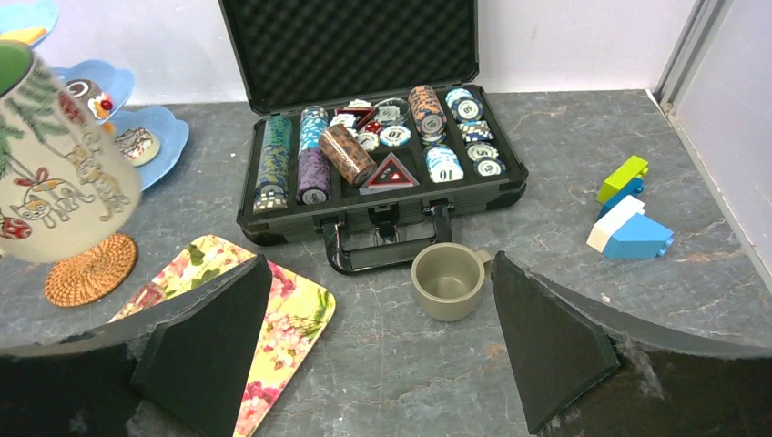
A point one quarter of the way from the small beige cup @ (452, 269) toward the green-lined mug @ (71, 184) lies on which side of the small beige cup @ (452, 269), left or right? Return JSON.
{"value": "left"}
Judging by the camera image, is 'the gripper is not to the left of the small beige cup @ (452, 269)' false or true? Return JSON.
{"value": "false"}
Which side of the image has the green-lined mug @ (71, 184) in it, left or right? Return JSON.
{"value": "left"}
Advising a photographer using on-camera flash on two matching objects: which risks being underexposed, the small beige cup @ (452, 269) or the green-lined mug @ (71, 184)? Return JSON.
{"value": "the small beige cup"}
